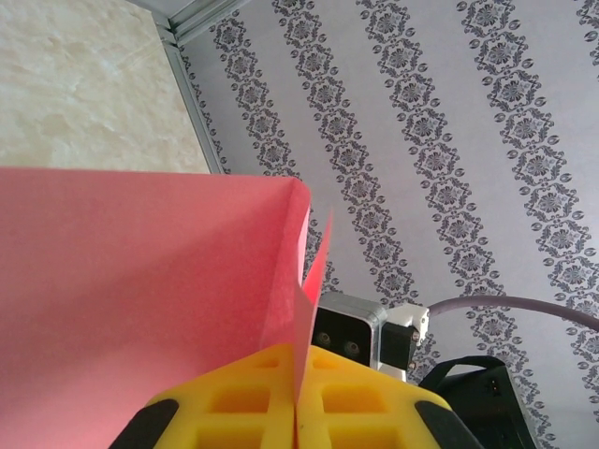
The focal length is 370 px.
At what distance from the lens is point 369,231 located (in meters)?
0.66

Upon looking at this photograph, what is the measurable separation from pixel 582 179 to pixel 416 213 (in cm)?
23.6

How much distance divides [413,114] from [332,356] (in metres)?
0.59

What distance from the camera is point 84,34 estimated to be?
0.45 meters

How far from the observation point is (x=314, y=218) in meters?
0.69

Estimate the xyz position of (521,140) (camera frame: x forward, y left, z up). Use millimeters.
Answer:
(546, -342, 130)

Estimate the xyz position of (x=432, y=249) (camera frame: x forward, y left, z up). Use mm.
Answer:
(622, -236, -37)

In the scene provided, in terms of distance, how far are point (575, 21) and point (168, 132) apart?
1.922ft

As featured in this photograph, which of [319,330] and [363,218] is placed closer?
[319,330]

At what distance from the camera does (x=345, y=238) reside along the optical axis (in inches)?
26.61

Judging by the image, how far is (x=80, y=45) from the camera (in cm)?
43.4

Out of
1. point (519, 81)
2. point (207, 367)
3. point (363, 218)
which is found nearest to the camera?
point (207, 367)

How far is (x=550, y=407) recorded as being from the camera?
1.946ft

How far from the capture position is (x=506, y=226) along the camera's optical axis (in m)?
0.57

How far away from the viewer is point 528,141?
54.4 centimetres

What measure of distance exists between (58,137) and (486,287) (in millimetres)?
631

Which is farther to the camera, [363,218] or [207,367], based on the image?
[363,218]
